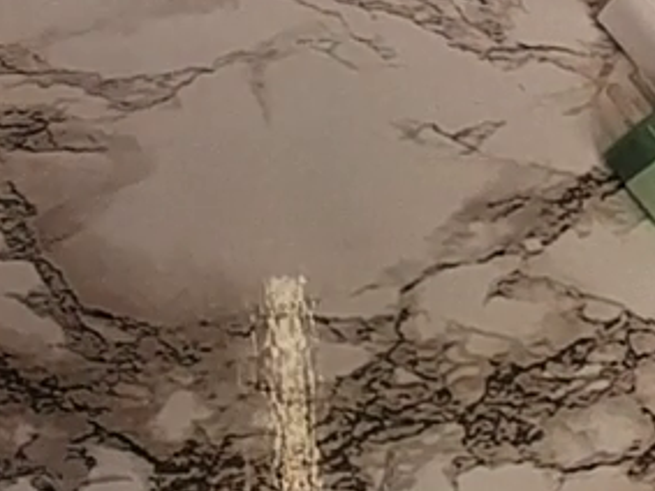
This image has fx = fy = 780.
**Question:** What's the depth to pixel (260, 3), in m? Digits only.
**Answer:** 0.253

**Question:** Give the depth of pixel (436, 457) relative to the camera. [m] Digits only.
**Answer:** 0.211

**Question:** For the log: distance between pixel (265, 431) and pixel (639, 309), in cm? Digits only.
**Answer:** 12.6

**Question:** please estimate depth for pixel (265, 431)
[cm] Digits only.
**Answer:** 20.7

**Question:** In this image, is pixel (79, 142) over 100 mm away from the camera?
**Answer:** yes

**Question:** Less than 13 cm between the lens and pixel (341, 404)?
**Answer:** no

